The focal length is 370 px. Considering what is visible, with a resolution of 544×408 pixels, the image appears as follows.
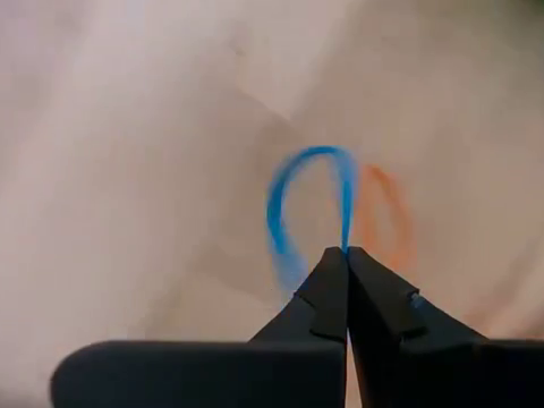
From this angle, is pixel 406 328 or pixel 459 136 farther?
pixel 459 136

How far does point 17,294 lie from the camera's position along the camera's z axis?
7.27 inches

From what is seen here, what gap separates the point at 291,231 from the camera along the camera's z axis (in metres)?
0.197

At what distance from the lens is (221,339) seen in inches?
8.21

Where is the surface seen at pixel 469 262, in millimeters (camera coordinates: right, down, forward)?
(127, 37, 222)

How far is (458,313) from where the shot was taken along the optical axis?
0.761 feet

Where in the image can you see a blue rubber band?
[305, 198]

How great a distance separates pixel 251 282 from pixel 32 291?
103mm

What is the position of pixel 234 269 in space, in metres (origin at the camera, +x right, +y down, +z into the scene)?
(-0.020, 0.035, 0.198)

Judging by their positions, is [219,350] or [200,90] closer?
[219,350]

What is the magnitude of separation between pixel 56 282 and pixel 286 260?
0.112 metres

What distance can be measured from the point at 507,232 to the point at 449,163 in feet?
0.224

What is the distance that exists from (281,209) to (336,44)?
8.5cm

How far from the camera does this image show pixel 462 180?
0.205m

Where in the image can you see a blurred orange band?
[385, 215]

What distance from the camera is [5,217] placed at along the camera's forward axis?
6.86 inches

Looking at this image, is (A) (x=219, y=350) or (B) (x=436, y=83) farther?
(B) (x=436, y=83)

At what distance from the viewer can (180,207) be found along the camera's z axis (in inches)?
7.28

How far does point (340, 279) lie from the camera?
0.269ft
